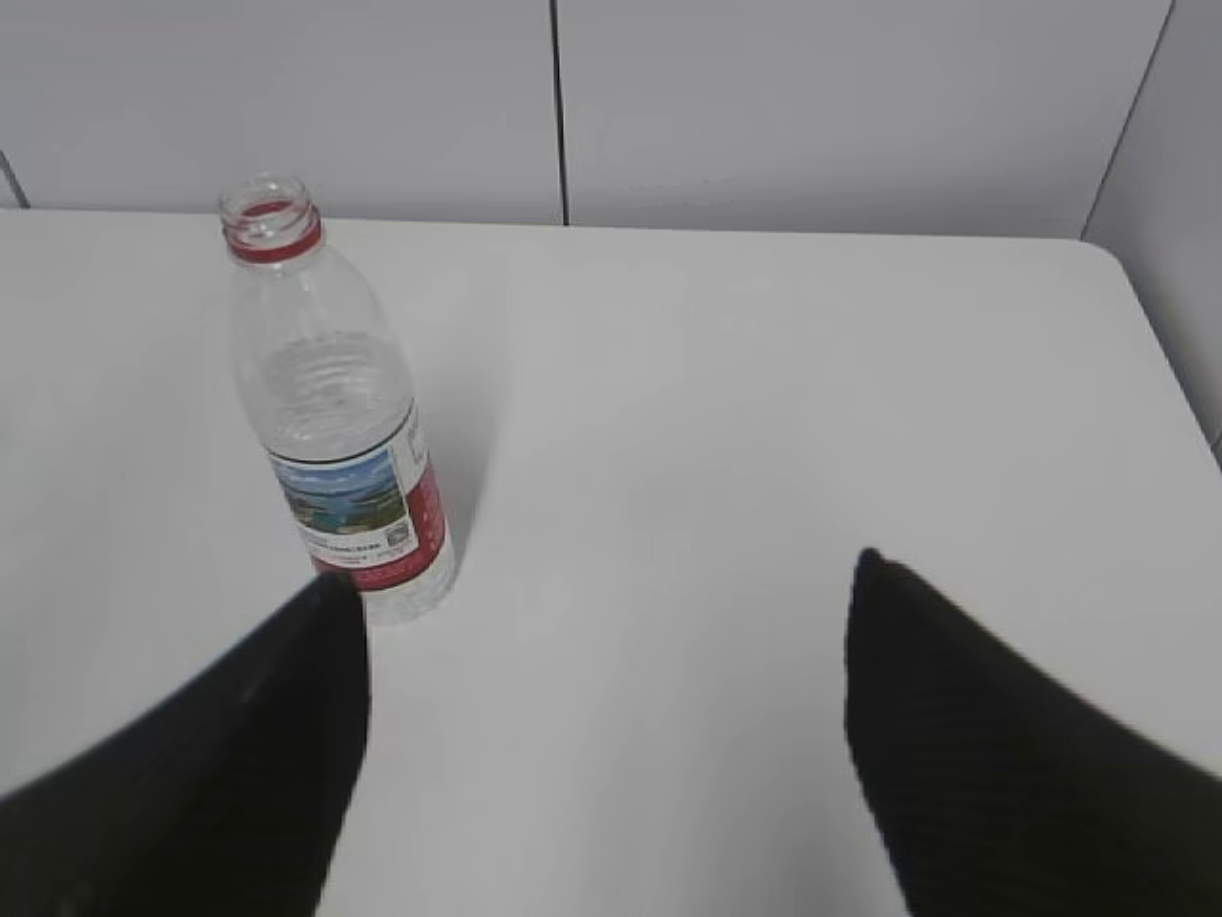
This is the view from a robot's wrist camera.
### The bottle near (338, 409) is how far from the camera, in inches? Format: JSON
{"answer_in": 13.8}

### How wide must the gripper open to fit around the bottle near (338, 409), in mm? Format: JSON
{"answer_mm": 61}

